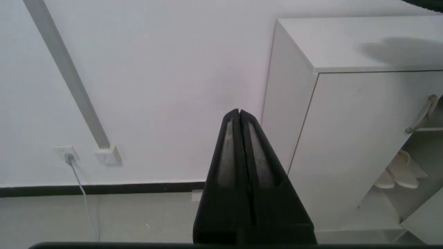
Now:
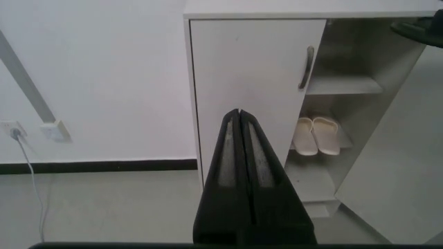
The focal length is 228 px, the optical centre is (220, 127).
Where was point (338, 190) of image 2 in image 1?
[405, 220]
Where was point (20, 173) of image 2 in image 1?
[71, 194]
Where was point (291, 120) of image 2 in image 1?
[385, 160]
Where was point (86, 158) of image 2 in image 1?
[134, 180]
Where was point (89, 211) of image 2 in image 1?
[142, 235]
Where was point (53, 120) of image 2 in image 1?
[108, 146]
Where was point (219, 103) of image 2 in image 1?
[319, 148]
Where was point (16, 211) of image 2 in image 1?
[70, 235]
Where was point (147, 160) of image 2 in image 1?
[196, 182]
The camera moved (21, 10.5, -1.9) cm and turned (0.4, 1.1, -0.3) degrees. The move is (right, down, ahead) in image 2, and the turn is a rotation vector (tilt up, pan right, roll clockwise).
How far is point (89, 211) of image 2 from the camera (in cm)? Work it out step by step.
Same point in image 1: (142, 235)
Lens distortion: small
With the camera's turn undone = (142, 235) rotated by (-0.4, -1.1, 0.3) degrees = (136, 237)
Disparity in x = 136 - 89 = 47 px
Pixels from centre = 136 - 220 = -84 px
Depth = (focal length * move right - pixels from centre * move ahead) / disparity = (228 * 21 - (-84) * (-1.9)) / 47 = (4788 - 159.6) / 47 = 4628.4 / 47 = 98.5 cm
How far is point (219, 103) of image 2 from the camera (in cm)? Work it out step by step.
Same point in image 1: (319, 148)
Lens distortion: small
With the camera's turn undone = (319, 148) rotated by (-0.4, -1.1, 0.3) degrees = (314, 150)
Disparity in x = 314 - 219 = 95 px
Pixels from centre = 314 - 220 = 94 px
Depth = (focal length * move right - pixels from centre * move ahead) / disparity = (228 * 21 - 94 * (-1.9)) / 95 = (4788 - (-178.6)) / 95 = 4966.6 / 95 = 52.3 cm
